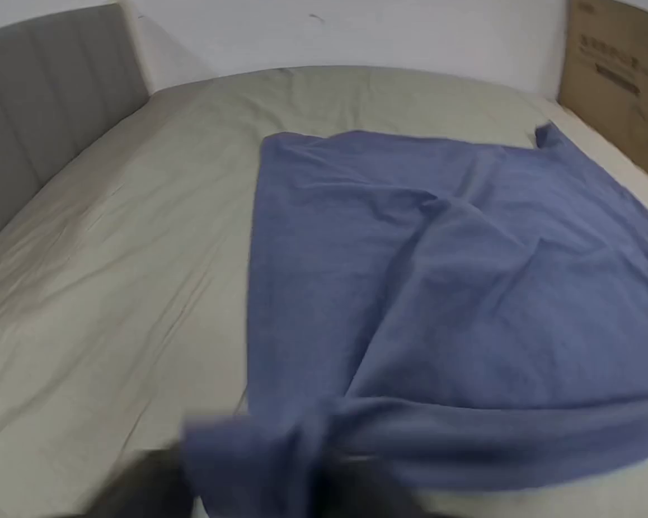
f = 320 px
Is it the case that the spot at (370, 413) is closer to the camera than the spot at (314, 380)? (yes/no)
yes
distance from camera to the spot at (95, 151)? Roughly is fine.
~514 mm
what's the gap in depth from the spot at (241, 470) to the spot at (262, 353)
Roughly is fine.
~110 mm
